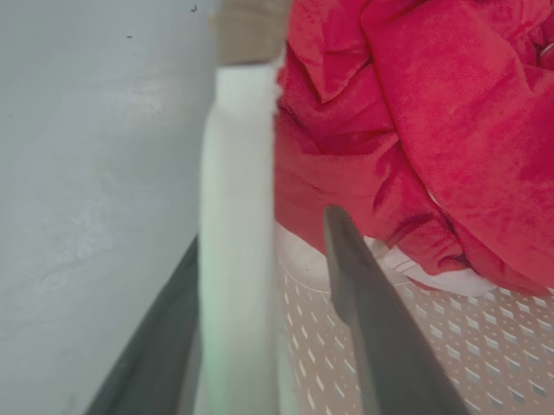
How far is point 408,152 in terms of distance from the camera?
208 millimetres

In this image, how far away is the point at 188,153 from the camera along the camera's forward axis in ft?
0.719

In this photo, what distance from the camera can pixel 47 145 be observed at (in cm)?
21.1

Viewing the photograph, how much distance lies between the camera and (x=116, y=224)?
226mm

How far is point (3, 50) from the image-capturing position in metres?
0.194

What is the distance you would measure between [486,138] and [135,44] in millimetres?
208

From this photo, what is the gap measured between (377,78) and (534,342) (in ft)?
0.625

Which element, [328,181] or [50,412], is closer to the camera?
[328,181]

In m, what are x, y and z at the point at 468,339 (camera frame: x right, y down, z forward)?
(0.121, 0.083, 0.224)

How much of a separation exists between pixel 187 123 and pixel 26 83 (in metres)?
0.092

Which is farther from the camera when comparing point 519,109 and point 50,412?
point 50,412

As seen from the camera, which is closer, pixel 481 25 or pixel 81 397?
pixel 481 25

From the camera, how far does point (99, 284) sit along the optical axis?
0.236 metres

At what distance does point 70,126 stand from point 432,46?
209 mm

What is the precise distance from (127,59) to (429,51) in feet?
0.554

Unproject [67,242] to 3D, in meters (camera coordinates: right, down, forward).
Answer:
(-0.130, 0.022, 0.226)

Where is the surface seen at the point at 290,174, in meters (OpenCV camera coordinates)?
(0.008, -0.018, 0.197)

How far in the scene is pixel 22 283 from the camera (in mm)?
228

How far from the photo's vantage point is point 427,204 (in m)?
0.222

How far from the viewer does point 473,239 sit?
0.714 ft

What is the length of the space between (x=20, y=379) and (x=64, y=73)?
8.06 inches
